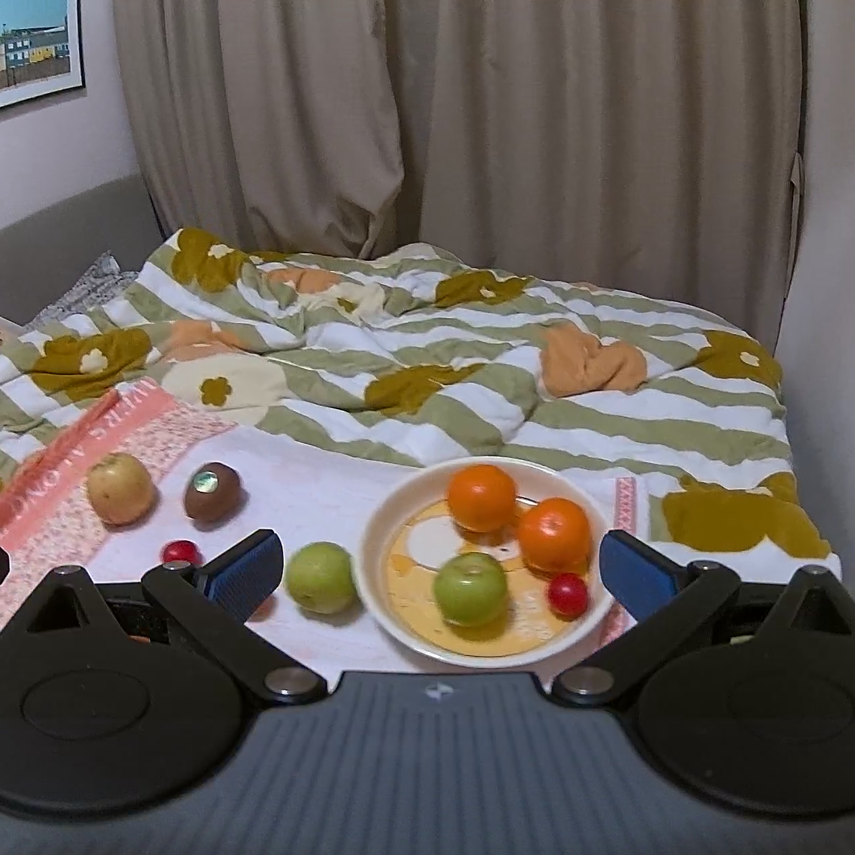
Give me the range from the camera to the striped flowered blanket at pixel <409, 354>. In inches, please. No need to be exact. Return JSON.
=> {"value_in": 40}
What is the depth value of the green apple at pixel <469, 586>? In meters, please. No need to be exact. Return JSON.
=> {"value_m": 0.32}
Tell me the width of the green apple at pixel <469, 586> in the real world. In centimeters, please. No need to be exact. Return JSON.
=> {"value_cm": 5}
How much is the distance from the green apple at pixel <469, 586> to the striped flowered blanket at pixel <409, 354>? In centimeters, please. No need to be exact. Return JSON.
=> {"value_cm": 74}
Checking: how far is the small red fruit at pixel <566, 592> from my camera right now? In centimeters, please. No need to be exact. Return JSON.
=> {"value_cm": 33}
